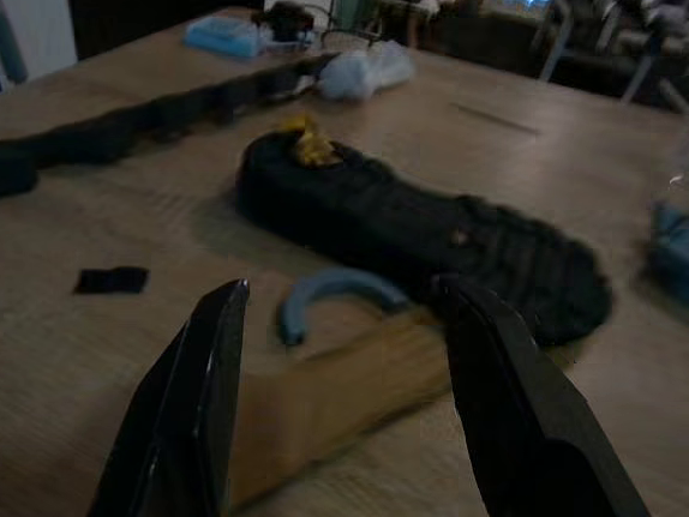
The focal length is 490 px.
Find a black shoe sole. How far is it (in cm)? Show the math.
Pixel: (419, 235)
Endpoints: (240, 165), (612, 309)
Span in pixels = √((612 − 240)² + (309 − 165)²) = 399 px
Actual span ≈ 19.4 cm
Distance from the camera = focal length × actual span ÷ span in pixels = 490 × 19.4 ÷ 399 = 23.8 cm
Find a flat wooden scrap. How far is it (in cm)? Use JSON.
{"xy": [335, 402], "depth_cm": 17.6}
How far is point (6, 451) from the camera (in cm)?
15.4
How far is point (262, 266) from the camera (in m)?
0.243
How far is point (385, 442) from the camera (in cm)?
16.9
